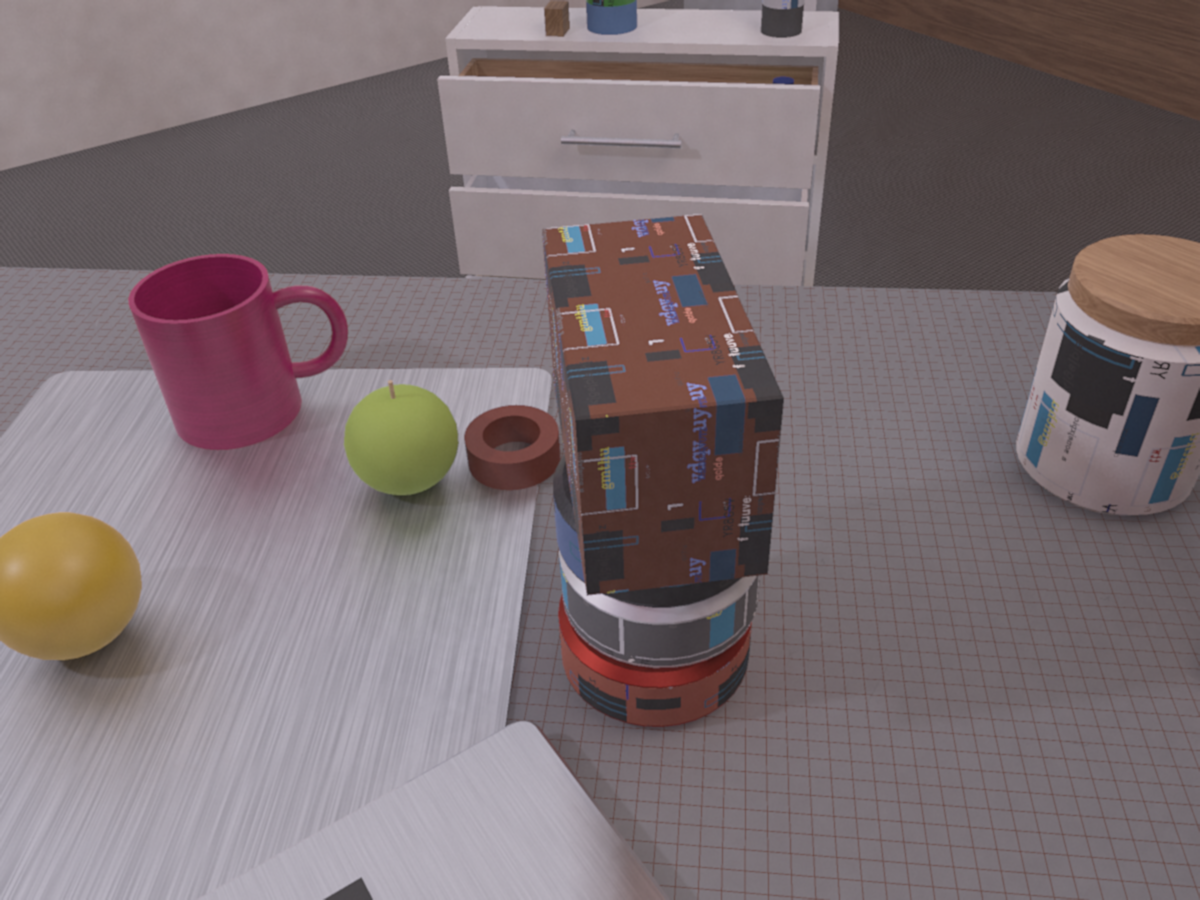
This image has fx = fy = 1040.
How much farther into the scene does the point at (x=1028, y=189) lie than the point at (x=615, y=709) (cm)?
245.8 cm
How much farther into the scene does the ball at (x=65, y=585) lie than the box at (x=660, y=405) (cm)?
12.8 cm
How much farther into the scene does the mug at (x=228, y=352) lie than the point at (x=632, y=631) (cm)?
15.5 cm
How much farther into the scene does the point at (x=156, y=353) lie than the point at (x=713, y=547) (cm)?
21.0 cm
So how far away from us is the point at (x=535, y=18) in this picture (cm)?
160.6 cm
